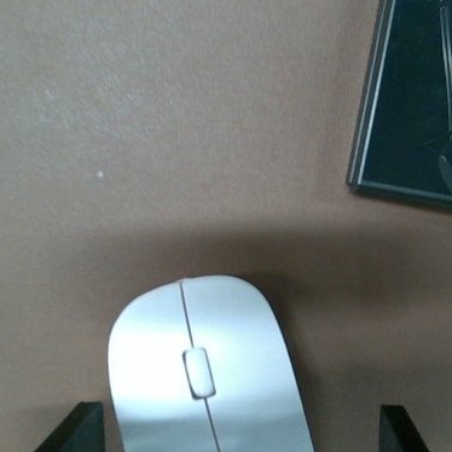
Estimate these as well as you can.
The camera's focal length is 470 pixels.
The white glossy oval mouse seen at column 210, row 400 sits 23 millimetres from the gripper's fingertips.
